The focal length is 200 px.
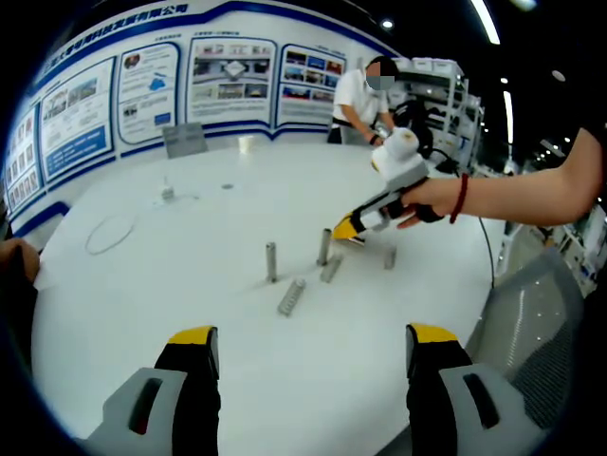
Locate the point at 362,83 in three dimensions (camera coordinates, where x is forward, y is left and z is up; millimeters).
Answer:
(1187, -413, 1144)

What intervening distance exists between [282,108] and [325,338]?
2447 millimetres

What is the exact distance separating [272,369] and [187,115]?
2226 mm

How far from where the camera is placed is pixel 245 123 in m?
1.92

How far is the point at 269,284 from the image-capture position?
9.99 inches

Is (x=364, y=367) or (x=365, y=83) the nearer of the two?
(x=364, y=367)

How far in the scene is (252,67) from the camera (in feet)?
5.10

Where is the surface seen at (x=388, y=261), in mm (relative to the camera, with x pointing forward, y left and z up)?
(307, -129, -47)

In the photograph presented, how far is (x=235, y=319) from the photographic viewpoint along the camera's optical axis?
0.666 ft

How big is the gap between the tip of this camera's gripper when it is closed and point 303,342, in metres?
0.09

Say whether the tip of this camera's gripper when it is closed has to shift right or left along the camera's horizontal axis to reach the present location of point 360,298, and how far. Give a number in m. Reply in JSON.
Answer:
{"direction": "right", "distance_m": 0.064}

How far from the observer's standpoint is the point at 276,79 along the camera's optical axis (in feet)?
5.81

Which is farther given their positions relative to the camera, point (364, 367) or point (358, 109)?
point (358, 109)

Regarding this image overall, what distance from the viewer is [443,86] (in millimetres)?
1619

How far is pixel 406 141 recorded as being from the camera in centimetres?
21.1

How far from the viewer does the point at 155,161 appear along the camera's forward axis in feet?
5.10

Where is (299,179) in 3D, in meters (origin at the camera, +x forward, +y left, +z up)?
(0.604, 0.029, 0.165)

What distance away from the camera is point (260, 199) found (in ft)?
1.51

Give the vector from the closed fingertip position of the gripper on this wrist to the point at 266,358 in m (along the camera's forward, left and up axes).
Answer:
(0.054, 0.045, -0.067)

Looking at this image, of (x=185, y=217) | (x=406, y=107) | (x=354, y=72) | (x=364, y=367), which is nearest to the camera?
(x=364, y=367)

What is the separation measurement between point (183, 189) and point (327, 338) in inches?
20.99

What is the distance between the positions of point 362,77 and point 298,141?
136.6cm

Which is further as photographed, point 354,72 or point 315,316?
point 354,72

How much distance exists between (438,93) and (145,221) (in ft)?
13.67

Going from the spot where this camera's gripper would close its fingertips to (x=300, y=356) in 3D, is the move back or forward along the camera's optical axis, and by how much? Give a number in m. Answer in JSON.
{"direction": "forward", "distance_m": 0.060}

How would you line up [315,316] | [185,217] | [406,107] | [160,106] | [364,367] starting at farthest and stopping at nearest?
1. [406,107]
2. [160,106]
3. [185,217]
4. [315,316]
5. [364,367]

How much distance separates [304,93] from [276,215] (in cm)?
235.2
